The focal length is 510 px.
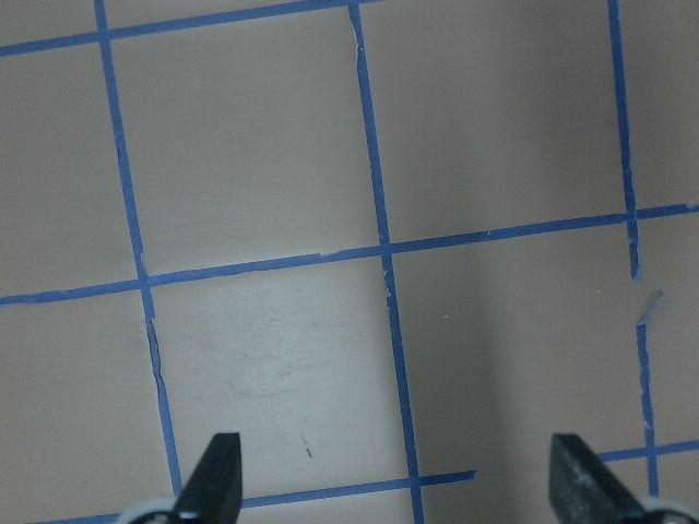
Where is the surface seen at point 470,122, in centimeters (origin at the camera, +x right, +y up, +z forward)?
(11.2, 13.4, 48.8)

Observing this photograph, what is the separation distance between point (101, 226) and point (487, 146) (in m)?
0.39

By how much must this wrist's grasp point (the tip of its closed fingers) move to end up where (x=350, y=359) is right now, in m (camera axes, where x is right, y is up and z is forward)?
(-0.016, -0.041, 0.348)

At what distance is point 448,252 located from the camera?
0.50 meters

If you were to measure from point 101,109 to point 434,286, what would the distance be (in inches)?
14.46

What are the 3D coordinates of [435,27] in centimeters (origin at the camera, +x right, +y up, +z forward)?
(7.7, 22.2, 48.0)

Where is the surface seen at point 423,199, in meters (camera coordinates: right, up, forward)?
(0.067, 0.061, 0.494)

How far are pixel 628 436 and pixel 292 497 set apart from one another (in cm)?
35.0

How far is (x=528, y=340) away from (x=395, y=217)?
0.18 metres

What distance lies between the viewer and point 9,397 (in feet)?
1.68

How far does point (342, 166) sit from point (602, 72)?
265mm

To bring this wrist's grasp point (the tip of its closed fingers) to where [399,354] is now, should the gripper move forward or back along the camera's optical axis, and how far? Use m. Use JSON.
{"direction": "forward", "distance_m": 0.347}

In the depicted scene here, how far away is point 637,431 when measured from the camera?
0.51 metres

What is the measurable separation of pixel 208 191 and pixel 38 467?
13.26 inches

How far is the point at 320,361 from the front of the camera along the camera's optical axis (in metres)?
0.51

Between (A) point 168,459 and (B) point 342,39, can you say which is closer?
(B) point 342,39

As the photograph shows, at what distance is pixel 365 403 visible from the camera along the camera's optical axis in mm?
512

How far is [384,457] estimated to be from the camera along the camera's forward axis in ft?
1.69

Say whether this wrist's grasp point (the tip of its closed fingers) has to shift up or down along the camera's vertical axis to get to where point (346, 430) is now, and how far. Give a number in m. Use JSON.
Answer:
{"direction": "down", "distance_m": 0.114}

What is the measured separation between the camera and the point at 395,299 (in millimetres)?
503

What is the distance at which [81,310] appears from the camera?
505 mm

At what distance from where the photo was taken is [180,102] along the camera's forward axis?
0.49 m

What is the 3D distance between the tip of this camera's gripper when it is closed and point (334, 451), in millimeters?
382
